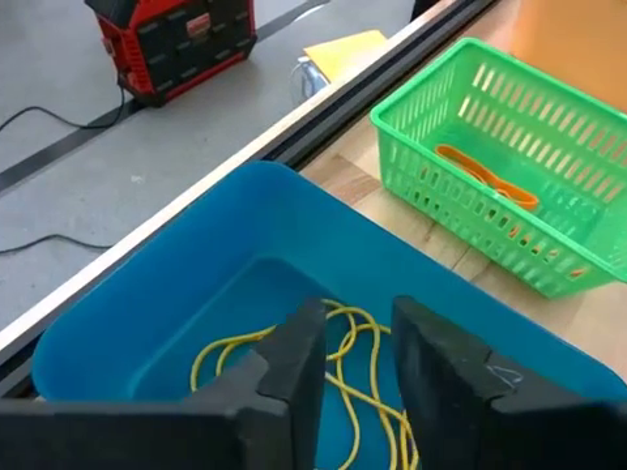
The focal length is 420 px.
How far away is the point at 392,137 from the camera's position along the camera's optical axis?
8.73 inches

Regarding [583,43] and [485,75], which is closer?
[485,75]

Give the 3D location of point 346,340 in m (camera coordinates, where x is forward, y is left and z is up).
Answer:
(0.213, -0.017, -0.053)

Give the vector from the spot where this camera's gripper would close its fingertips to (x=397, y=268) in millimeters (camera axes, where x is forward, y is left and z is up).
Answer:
(76, -25, 5)

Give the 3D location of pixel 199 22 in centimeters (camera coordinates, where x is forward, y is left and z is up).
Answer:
(139.0, 37.4, 69.5)

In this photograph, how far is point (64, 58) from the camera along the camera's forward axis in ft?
5.355

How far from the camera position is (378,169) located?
0.284 meters

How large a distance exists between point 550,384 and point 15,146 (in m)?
1.687

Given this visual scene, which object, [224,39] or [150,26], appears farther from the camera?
[224,39]

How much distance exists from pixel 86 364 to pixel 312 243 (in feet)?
0.363

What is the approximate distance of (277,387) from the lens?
0.201 ft

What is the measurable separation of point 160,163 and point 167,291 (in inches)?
49.93

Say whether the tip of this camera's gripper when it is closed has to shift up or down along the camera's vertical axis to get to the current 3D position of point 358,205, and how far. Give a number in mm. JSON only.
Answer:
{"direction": "up", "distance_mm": 39}

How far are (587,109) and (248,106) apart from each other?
4.554 ft

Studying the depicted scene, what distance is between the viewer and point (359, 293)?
0.703ft

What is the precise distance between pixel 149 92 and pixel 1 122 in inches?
20.16

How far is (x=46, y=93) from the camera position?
4.988 ft

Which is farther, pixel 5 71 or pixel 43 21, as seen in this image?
pixel 43 21

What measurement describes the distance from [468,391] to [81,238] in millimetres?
1324

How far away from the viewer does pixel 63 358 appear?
0.494ft

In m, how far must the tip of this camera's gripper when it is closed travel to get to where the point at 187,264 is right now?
0.108

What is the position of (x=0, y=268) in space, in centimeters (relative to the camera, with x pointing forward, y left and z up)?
(114.1, 84.1, -9.0)

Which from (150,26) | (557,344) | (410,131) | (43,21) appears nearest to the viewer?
(557,344)

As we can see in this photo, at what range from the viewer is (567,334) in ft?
0.741

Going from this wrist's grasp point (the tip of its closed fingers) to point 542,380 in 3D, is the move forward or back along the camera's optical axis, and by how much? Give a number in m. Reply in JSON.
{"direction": "back", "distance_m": 0.046}

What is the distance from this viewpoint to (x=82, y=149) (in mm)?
1384

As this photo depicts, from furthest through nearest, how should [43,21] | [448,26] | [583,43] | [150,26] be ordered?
[43,21]
[150,26]
[448,26]
[583,43]
